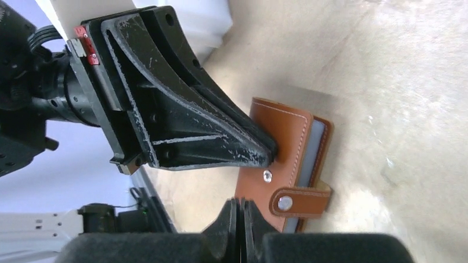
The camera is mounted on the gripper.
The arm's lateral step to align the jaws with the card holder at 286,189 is 2.8 cm to the right.
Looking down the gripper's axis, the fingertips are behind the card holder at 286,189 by 0.7 cm.
